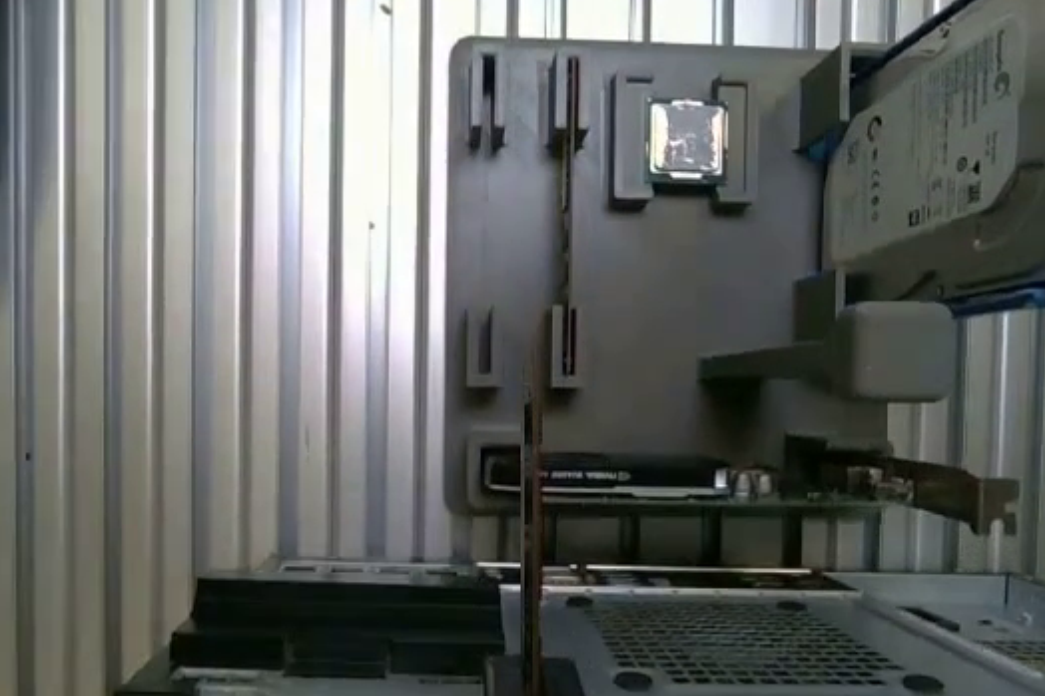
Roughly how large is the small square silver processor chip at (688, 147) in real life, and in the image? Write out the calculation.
Physical span: about 3.5 cm
Edge pixels: (688, 100), (688, 182)
Span in pixels = 182 - 100 = 82 px
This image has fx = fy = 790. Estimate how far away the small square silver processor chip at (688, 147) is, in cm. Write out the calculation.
Distance from the camera = focal length * physical span / span in pixels = 790 * 3.5 / 82 = 33.7 cm
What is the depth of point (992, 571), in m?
0.379
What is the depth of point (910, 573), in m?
0.370
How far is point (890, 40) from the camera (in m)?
0.366
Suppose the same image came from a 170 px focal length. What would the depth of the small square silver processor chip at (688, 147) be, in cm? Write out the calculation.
Distance from the camera = focal length * physical span / span in pixels = 170 * 3.5 / 82 = 7.3 cm
